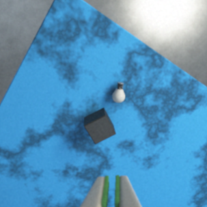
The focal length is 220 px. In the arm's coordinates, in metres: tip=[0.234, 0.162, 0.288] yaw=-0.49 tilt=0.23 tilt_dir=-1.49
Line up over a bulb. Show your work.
Bulb: at (119, 93)
Where the gripper would land: (96, 80)
Gap right in the picture ≈ 0.040 m
Gap up in the picture ≈ -0.022 m
Picture right, in the arm's axes = (cos(yaw), sin(yaw)) = (cos(-0.49), sin(-0.49)) = (0.882, -0.471)
Picture up, in the arm's axes = (-sin(yaw), cos(yaw)) = (0.471, 0.882)
Move = gap right · picture right + gap up · picture up = 0.040 · (0.882, -0.471) + (-0.022) · (0.471, 0.882) = (0.025, -0.038) m
Target = tip + move = (0.234, 0.162) + (0.025, -0.038) = (0.259, 0.124) m
Distance to move = √(0.025² + (-0.038)²) = 0.045 m
Lined up before the move (within 0.02 m)? 0.045 ≥ 0.02, so no
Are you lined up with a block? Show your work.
Block: at (99, 126)
Where the gripper would land: (96, 80)
Gap right in the picture ≈ -0.001 m
Gap up in the picture ≈ -0.073 m
Picture right, in the arm's axes = (cos(yaw), sin(yaw)) = (cos(-0.49), sin(-0.49)) = (0.882, -0.471)
Picture up, in the arm's axes = (-sin(yaw), cos(yaw)) = (0.471, 0.882)
Move = gap right · picture right + gap up · picture up = -0.001 · (0.882, -0.471) + (-0.073) · (0.471, 0.882) = (-0.035, -0.064) m
Target = tip + move = (0.234, 0.162) + (-0.035, -0.064) = (0.199, 0.098) m
Distance to move = √((-0.035)² + (-0.064)²) = 0.073 m
Lined up (within 0.02 m)? 0.073 ≥ 0.02, so no
